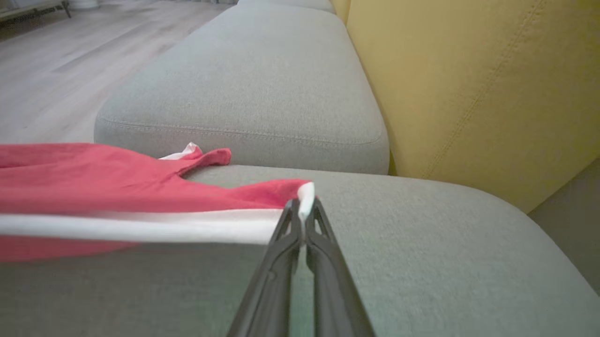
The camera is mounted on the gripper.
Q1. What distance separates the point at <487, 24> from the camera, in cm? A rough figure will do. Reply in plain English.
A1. The picture puts the point at <487, 24> at a depth of 28 cm.

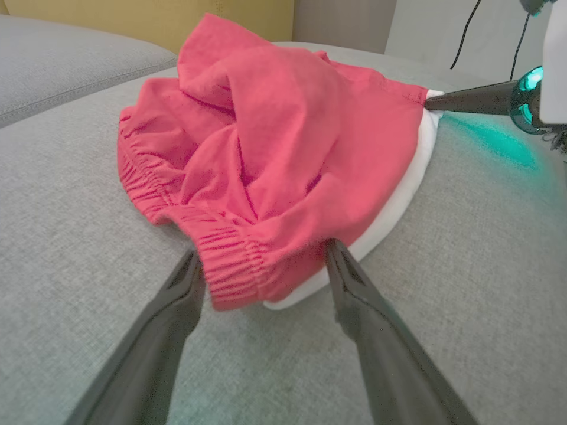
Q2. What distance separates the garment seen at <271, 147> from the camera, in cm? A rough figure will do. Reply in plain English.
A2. The picture puts the garment seen at <271, 147> at a depth of 14 cm.

